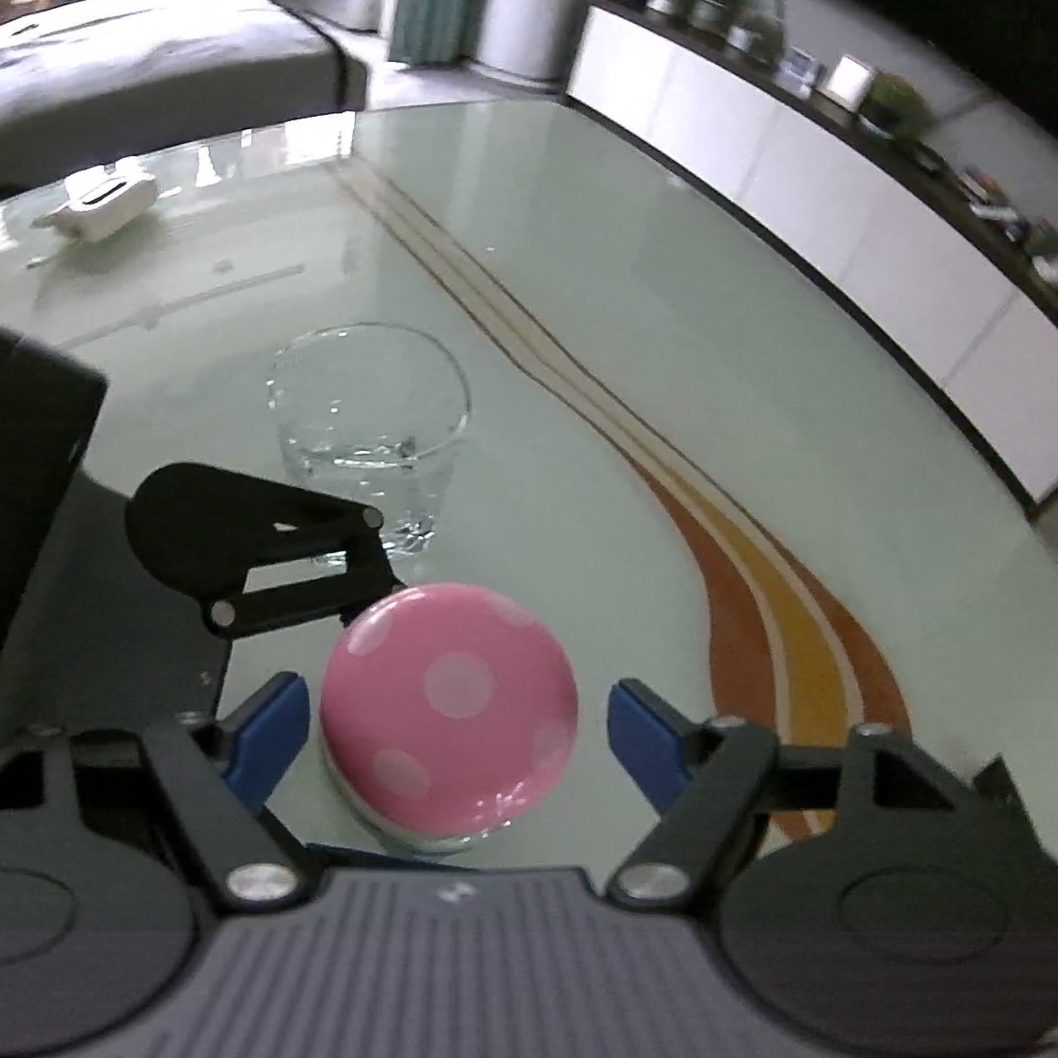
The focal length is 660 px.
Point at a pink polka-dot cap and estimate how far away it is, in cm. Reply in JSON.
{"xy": [450, 699], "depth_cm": 14.9}
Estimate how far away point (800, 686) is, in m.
0.334
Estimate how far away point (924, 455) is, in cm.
47.6
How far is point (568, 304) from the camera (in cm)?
49.4
